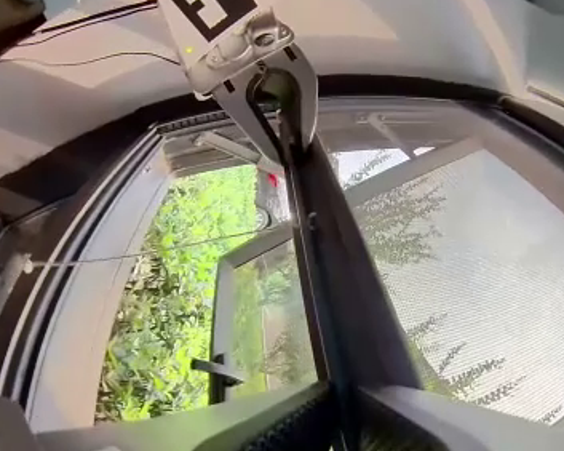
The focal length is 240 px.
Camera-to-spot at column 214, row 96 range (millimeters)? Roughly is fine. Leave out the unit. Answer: 226
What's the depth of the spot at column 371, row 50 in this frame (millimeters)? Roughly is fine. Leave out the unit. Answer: 395
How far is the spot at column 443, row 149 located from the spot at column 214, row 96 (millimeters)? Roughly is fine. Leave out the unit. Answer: 502
